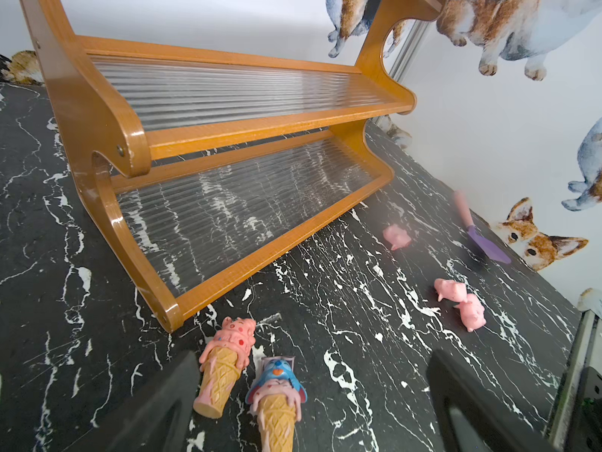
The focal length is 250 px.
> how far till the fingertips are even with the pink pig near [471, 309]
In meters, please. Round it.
About 0.21 m
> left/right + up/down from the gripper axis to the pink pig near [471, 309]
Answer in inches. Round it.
9 in to the right and 7 in down
